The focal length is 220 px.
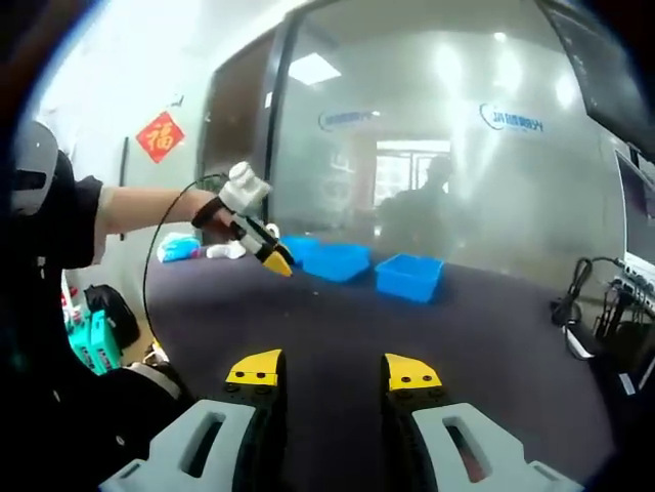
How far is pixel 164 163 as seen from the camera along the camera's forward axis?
3.842 feet

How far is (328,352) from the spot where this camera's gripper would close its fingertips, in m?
0.131

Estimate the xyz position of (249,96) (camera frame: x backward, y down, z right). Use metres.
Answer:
(-1.088, -1.056, -0.605)

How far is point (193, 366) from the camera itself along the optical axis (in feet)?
0.583

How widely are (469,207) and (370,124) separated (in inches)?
18.17

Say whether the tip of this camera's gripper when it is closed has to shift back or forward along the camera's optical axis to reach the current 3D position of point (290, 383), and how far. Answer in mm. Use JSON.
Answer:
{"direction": "forward", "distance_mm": 57}

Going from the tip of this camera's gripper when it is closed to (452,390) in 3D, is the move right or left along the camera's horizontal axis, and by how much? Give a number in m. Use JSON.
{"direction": "right", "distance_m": 0.106}

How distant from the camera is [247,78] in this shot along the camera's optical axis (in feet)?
3.500

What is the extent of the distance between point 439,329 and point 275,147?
3.424ft

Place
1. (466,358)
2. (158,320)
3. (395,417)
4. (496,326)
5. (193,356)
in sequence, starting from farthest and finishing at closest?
1. (496,326)
2. (158,320)
3. (466,358)
4. (193,356)
5. (395,417)

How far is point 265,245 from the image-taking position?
0.326 metres

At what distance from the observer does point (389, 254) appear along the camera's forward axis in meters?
0.759

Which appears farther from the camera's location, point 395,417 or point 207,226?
point 207,226

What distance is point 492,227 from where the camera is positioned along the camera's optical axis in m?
0.565

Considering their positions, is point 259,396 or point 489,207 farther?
point 489,207

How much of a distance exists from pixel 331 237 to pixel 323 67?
82.1 cm

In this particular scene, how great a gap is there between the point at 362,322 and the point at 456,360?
0.148 metres

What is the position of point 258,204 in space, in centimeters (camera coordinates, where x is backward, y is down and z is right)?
(-33.6, -8.1, -13.3)

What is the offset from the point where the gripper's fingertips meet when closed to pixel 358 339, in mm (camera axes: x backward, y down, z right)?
(-141, 57, 14)

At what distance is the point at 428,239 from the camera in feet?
2.266

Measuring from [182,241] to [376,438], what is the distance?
681 mm

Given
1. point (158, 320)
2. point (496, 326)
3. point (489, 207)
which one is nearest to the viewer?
point (158, 320)

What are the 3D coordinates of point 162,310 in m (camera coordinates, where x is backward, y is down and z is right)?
(-0.269, 0.096, -0.300)

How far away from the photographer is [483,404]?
14.0 centimetres

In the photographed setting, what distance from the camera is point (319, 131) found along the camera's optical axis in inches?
32.37

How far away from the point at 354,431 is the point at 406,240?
667mm

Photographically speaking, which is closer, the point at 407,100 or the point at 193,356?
the point at 193,356
